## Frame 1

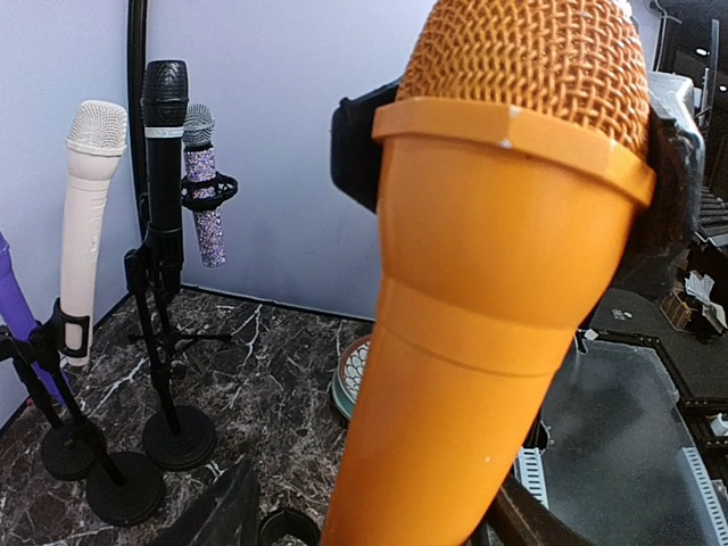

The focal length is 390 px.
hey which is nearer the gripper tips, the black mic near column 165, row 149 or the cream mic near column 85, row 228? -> The cream mic.
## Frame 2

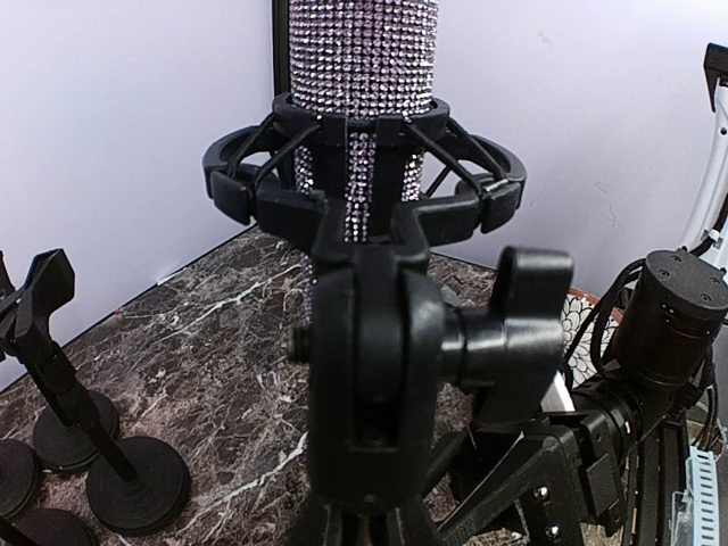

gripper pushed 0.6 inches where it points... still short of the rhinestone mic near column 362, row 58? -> Yep.
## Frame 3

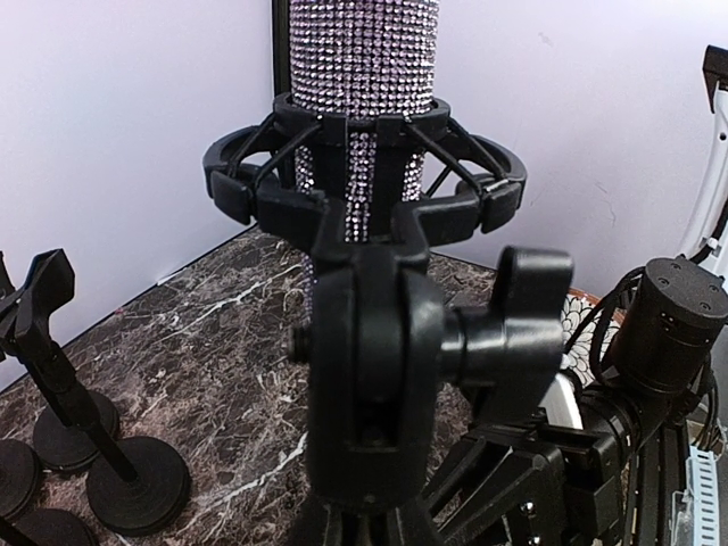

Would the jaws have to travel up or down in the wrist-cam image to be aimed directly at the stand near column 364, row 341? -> Up.
